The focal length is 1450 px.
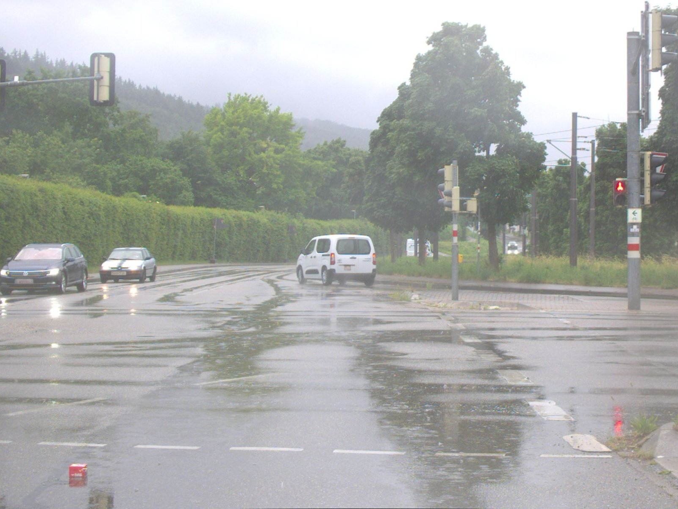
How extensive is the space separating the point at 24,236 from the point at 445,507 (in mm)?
51620

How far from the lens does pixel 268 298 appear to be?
3559 centimetres

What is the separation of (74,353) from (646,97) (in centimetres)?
1723

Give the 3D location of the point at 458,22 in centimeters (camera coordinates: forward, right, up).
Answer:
(5432, 446, 863)

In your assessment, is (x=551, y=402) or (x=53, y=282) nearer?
(x=551, y=402)

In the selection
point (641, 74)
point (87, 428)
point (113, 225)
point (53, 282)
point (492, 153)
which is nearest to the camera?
point (87, 428)

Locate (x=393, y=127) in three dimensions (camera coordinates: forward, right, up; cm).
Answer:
(6426, 241, 559)

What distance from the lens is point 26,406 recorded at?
12.8 metres

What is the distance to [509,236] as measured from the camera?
181 ft

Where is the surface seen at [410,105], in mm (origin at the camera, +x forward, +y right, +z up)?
(64278, 3175, 6555)

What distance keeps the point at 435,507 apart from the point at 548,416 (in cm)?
439

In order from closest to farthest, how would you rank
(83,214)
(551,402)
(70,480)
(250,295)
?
1. (70,480)
2. (551,402)
3. (250,295)
4. (83,214)

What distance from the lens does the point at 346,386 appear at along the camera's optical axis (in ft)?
48.3

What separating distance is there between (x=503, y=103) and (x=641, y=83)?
2094 centimetres

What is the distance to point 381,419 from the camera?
12.0 metres

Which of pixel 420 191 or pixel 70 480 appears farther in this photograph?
pixel 420 191

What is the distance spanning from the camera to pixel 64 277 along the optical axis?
4187 centimetres

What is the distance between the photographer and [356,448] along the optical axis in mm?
10385

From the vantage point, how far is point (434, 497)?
8277mm

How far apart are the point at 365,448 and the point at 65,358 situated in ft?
27.2

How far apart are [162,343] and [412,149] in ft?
111

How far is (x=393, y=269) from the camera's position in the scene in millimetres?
62305

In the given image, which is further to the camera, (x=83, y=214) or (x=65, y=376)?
(x=83, y=214)
